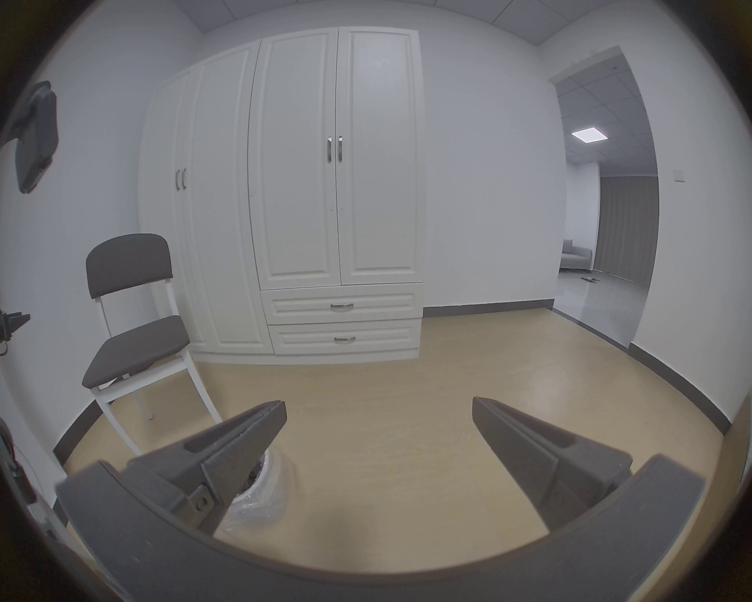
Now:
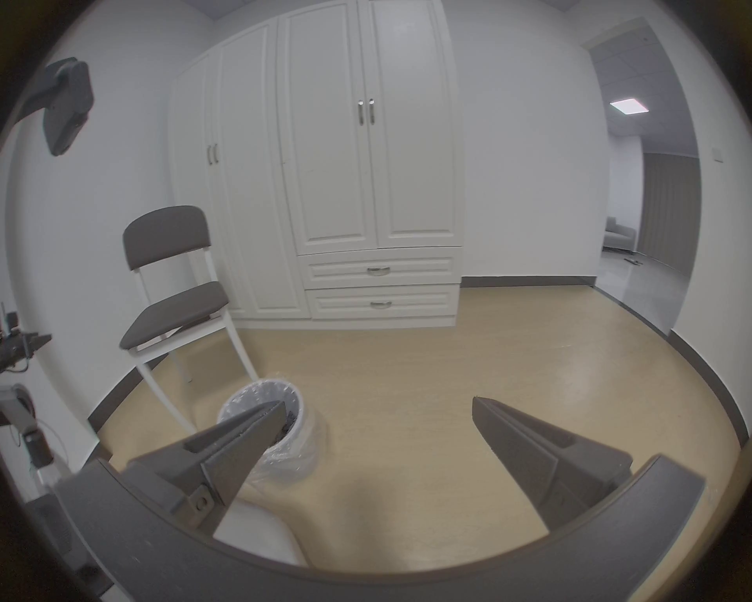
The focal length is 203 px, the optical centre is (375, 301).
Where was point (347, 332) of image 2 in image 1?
[311, 368]
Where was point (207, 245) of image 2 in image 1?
[169, 276]
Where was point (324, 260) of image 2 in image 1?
[287, 295]
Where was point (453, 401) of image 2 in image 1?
[419, 434]
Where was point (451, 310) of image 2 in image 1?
[413, 343]
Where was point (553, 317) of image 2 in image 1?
[514, 342]
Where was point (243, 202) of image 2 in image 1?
[207, 232]
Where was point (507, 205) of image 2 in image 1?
[466, 238]
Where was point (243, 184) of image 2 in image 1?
[208, 214]
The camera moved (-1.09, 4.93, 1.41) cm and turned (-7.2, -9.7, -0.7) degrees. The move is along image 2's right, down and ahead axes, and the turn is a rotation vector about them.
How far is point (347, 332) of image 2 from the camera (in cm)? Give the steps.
Same point in image 1: (311, 368)
Lens distortion: small
With the camera's turn undone = (311, 368) rotated by (7.2, 9.7, 0.7) degrees = (348, 338)
Disparity in y = 338 - 332 = 6 px, too small to triangulate
Depth: about 111.3 cm
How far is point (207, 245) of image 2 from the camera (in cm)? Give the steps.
Same point in image 1: (169, 276)
Lens distortion: too large to triangulate
Depth: about 71.2 cm
